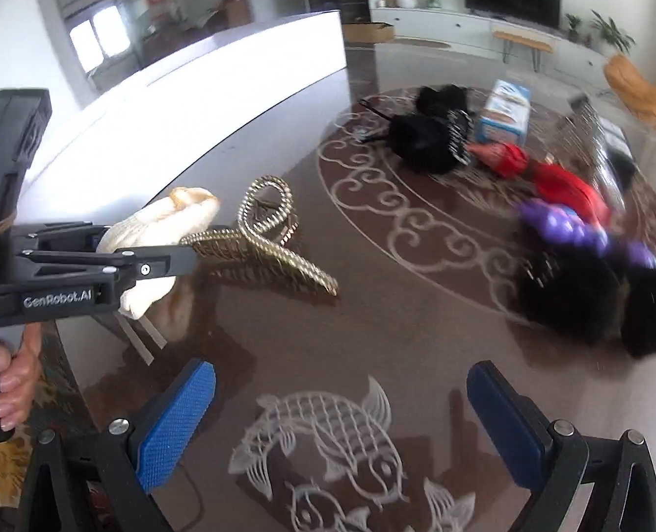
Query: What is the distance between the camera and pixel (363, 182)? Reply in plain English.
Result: It's 8.1 inches away.
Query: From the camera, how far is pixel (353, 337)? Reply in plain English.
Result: About 5.4 inches from the camera.
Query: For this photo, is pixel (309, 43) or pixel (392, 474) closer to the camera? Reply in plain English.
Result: Should be pixel (392, 474).
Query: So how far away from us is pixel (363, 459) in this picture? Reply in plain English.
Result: 4.1 inches or so.
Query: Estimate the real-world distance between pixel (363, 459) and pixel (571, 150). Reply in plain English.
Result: Straight line: 9.1 inches.
